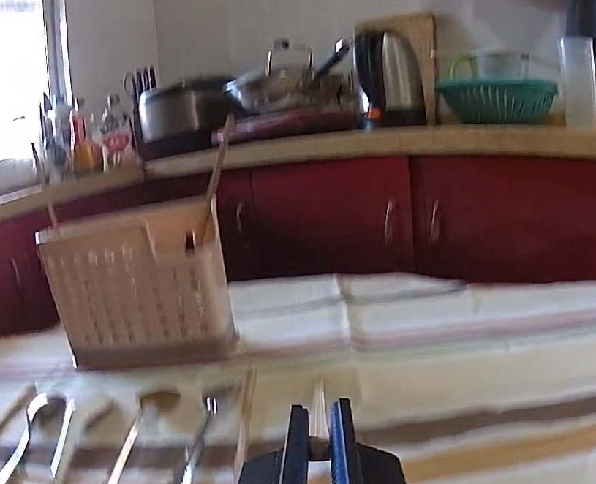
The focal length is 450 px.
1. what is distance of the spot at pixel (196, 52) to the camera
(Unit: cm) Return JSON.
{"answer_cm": 170.7}
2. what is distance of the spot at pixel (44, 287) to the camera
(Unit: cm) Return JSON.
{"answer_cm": 89.9}
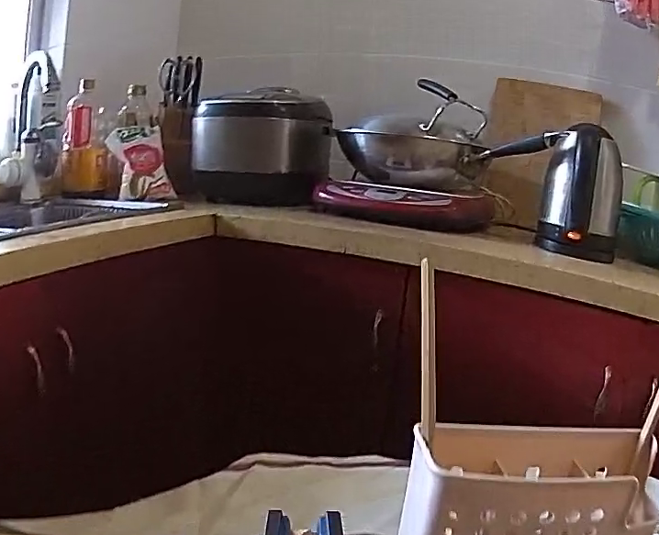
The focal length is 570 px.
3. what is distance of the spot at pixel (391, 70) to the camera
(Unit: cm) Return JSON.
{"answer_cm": 140.8}
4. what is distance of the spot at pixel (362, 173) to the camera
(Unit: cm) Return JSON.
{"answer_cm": 110.0}
